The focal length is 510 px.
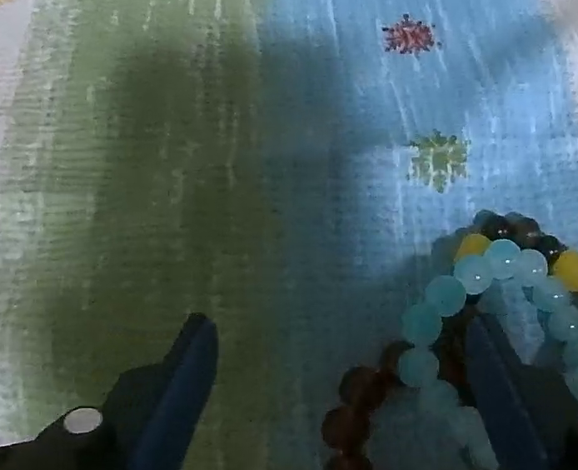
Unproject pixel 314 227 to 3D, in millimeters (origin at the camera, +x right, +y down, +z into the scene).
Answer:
(8, -2, 158)

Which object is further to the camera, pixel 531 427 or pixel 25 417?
pixel 25 417

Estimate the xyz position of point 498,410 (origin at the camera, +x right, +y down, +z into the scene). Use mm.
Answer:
(40, 35, 90)

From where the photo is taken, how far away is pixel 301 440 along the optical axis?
13.9cm

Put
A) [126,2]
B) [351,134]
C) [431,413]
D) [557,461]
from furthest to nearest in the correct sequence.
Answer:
[126,2] → [351,134] → [431,413] → [557,461]

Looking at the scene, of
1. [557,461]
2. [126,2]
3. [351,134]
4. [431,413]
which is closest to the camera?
[557,461]

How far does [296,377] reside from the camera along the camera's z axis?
0.145 meters

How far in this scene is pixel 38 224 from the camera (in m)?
0.164

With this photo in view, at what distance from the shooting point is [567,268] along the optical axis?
0.145 metres

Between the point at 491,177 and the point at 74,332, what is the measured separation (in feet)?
0.473

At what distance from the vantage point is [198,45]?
18.6cm

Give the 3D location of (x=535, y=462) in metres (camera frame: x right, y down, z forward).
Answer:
(0.039, 0.038, 0.070)

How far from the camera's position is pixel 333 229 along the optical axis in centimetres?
15.8

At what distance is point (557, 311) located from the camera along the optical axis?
141 millimetres

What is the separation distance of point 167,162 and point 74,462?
0.378 ft

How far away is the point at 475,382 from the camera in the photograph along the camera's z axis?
104 mm

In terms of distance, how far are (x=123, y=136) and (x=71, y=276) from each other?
0.053 metres

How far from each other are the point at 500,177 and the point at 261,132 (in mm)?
82

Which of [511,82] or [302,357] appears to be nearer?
[302,357]

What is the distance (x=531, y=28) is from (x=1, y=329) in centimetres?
22.6

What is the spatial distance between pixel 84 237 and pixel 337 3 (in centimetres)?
13.0

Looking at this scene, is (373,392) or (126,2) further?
(126,2)

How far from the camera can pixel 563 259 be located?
14.6 centimetres
